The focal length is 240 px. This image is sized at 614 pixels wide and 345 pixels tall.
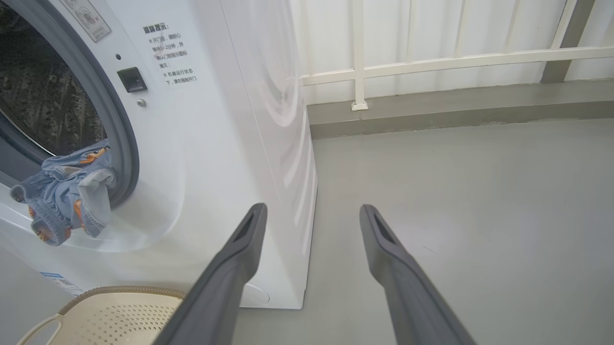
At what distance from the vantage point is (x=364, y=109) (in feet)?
3.46

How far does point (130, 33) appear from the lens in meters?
0.18

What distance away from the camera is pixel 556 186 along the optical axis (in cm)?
60.6

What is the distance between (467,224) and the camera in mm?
566

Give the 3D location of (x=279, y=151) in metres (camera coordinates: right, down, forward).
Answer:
(-0.040, -0.062, 0.358)

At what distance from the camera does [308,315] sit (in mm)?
467

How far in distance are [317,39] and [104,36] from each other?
911 millimetres

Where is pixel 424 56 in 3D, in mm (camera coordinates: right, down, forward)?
(484, -560, 963)

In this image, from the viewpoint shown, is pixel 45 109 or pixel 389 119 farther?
pixel 389 119

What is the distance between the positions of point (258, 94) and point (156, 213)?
22.2cm

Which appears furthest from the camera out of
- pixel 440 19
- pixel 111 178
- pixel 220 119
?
pixel 440 19

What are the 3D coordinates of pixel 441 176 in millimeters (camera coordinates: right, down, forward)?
(410, -50, 719)

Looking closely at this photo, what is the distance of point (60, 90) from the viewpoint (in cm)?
50.3

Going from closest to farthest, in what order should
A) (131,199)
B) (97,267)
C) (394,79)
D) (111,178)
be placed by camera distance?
(111,178) < (131,199) < (97,267) < (394,79)

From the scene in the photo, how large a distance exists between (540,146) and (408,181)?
1.527ft

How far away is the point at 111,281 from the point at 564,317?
83.3 centimetres

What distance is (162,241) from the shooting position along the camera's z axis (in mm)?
348

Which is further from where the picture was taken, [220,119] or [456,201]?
[456,201]

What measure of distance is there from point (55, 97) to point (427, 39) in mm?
1177

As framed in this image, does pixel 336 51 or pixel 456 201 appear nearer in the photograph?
pixel 456 201

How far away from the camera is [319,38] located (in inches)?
37.07

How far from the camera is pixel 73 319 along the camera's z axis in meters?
0.41

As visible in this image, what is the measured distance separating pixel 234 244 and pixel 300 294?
392 millimetres
